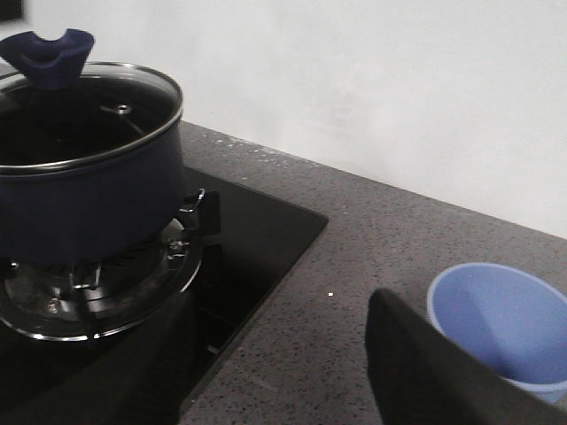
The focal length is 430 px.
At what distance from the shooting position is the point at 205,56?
1.842 ft

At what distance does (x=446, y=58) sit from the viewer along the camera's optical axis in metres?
0.418

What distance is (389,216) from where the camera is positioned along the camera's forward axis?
18.34 inches

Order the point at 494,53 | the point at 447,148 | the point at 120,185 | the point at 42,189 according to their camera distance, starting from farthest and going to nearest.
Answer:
the point at 447,148 > the point at 494,53 > the point at 120,185 > the point at 42,189

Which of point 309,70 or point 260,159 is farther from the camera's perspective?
point 260,159

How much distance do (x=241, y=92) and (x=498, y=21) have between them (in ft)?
0.990

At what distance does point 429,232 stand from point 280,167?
0.195 meters

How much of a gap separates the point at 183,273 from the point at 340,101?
10.24 inches

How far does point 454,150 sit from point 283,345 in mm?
272

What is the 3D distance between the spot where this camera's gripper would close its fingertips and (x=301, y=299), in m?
0.262

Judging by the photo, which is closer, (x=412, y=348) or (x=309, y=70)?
(x=412, y=348)

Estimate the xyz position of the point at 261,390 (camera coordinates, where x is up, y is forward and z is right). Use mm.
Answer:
(-132, 306, -18)

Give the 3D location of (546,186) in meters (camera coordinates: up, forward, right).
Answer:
(0.017, 0.430, 0.255)

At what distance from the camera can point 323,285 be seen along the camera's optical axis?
38.6 centimetres

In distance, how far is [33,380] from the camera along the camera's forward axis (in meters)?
0.302

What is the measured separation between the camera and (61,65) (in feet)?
0.951

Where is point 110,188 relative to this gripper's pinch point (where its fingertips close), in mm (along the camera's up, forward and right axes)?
(42, 160, -113)

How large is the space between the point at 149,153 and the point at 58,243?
83mm

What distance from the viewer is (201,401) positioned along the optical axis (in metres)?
0.299

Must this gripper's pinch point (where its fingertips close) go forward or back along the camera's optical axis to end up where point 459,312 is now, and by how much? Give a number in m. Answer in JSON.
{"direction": "forward", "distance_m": 0.154}

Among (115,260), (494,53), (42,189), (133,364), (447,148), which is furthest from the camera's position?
(447,148)

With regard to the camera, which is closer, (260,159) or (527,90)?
(527,90)

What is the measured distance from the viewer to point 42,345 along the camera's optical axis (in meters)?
0.324

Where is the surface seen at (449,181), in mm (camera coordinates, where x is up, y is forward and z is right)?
(24, 476, 178)

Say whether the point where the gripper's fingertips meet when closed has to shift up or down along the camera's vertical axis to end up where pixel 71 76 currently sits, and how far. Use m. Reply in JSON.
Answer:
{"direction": "up", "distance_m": 0.119}

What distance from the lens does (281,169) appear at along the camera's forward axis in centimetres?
53.5

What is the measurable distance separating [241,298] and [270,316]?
0.029m
